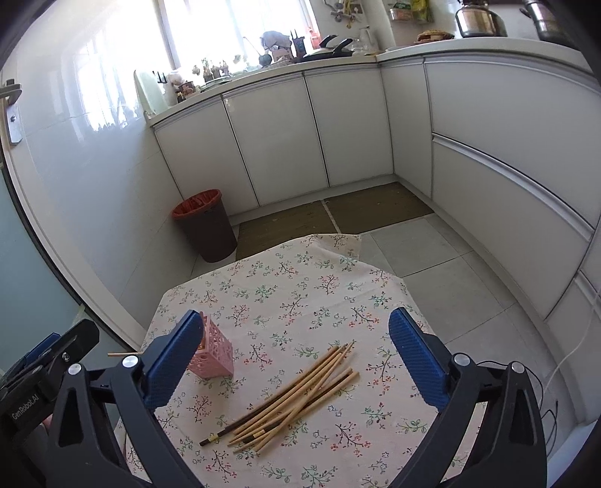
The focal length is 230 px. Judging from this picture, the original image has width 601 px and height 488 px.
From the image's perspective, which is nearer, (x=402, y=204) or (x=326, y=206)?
(x=402, y=204)

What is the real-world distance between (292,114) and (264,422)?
1.165 metres

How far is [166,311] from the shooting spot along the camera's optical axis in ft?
1.749

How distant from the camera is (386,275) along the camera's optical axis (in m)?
0.463

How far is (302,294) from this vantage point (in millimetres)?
482

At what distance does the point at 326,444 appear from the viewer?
0.778 ft

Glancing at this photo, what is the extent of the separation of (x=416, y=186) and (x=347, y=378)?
1.048m

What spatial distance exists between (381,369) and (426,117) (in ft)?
3.036

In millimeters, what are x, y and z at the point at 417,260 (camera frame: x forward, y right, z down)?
(802, 465, 46)

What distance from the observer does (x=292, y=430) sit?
265 mm

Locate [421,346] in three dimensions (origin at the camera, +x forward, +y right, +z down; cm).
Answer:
(7.6, 4.9, 3.9)

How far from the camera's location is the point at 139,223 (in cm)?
76.0

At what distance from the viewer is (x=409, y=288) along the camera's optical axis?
2.362ft

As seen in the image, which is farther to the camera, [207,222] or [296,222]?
[296,222]

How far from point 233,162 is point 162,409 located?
1097 mm

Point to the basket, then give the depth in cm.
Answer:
[212, 351], 32.0 cm

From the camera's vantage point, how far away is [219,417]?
0.976 feet

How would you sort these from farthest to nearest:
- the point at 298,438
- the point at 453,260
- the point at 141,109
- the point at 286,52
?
the point at 286,52
the point at 141,109
the point at 453,260
the point at 298,438
